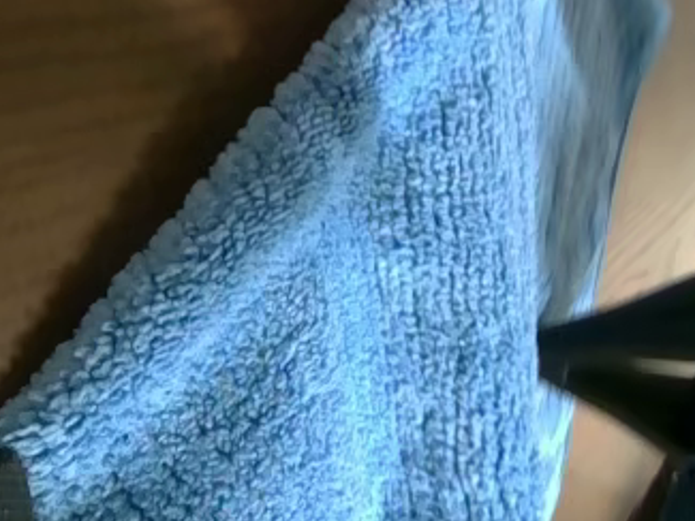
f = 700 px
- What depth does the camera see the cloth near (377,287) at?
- The depth of the cloth near (377,287) is 154 mm.
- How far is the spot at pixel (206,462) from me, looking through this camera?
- From the look of it, the spot at pixel (206,462) is 122 mm from the camera.
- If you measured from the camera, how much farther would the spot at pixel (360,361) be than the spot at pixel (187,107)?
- The depth gap between the spot at pixel (187,107) and the farther spot at pixel (360,361) is 40 mm.
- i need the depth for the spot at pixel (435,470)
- The camera is separated from the spot at pixel (435,470) by 175 mm.
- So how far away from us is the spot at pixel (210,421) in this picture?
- From the viewpoint of this photo, the spot at pixel (210,421) is 122 mm away.
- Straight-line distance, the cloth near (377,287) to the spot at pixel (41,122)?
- Measured in 3D, the distance from the cloth near (377,287) to the spot at pixel (41,122) is 81 mm.
